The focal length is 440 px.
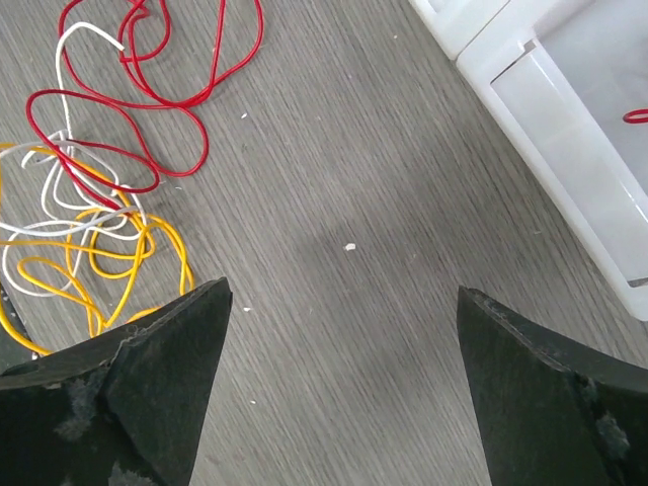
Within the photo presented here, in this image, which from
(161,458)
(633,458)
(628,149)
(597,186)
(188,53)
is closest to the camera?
(633,458)

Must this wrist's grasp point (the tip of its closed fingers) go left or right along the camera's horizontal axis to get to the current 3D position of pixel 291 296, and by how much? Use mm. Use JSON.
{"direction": "left", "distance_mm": 22}

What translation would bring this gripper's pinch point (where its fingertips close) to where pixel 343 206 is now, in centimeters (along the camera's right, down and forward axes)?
(0.4, -3.5, 5.7)

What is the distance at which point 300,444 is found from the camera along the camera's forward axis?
0.743ft

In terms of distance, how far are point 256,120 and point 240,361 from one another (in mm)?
121

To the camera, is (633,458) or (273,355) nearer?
(633,458)

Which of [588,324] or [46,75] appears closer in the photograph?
[588,324]

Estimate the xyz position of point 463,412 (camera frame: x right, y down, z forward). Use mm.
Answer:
(67, 81, 205)

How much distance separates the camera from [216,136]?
0.217 m

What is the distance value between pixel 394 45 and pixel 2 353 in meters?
0.274

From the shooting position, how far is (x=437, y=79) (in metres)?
0.190

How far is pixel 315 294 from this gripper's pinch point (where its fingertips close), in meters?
0.067

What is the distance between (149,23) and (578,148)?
7.93 inches

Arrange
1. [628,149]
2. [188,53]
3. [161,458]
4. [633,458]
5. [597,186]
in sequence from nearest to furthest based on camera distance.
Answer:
[633,458]
[161,458]
[597,186]
[628,149]
[188,53]

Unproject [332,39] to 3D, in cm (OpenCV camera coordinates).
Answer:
(0.4, -9.2, 19.9)

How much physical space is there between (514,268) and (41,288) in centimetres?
25.1

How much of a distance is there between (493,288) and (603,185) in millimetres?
68

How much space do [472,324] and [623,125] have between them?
0.116 meters

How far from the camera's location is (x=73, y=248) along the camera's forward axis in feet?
0.769

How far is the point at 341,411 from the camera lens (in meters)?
0.219

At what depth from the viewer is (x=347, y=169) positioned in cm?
20.4

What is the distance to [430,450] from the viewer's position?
211 mm

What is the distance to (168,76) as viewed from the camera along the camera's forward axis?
219 mm

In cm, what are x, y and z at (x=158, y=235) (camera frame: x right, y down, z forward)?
(-8.5, -0.4, 23.1)

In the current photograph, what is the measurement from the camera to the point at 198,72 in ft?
0.705

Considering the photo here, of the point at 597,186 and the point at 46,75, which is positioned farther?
the point at 46,75

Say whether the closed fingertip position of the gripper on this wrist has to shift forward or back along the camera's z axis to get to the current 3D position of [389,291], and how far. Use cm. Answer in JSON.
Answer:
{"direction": "forward", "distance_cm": 5.7}
